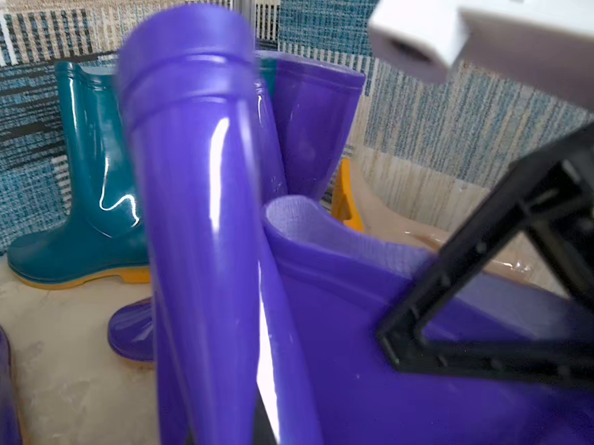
Question: Depth to the point at (58,166), please. (Unit: centimeters) Round it. Format: JSON
Answer: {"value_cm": 51}

Question: Checking: how far is the point at (430,379) from my camera right now? (Unit: centimeters) Round it. Format: JSON
Answer: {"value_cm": 13}

Question: Give the depth of the point at (592,230) relative to the camera. (Unit: centimeters) Round it. Format: JSON
Answer: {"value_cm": 10}

Question: Give me the direct distance from the point at (420,169) to the point at (58,166). (Unit: centimeters) Round it. Format: JSON
Answer: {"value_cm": 61}

